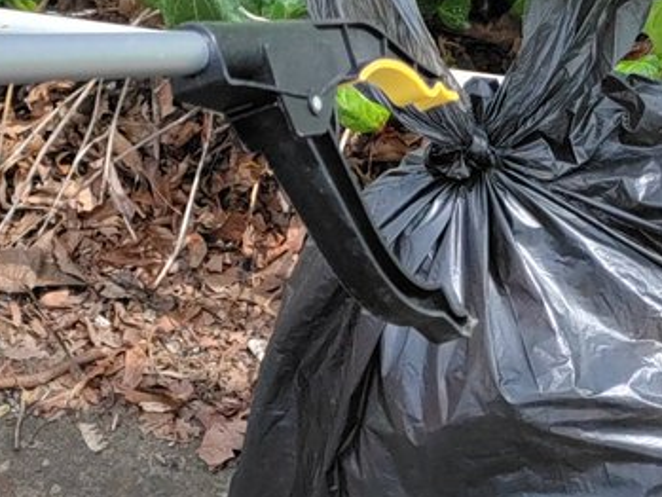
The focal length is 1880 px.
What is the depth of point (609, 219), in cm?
97.5
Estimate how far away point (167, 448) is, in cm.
127.4
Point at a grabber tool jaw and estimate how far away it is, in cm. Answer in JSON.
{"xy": [308, 150], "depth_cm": 73.5}
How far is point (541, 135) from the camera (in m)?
1.00
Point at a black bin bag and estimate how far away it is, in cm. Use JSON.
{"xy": [579, 410], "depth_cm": 93.1}
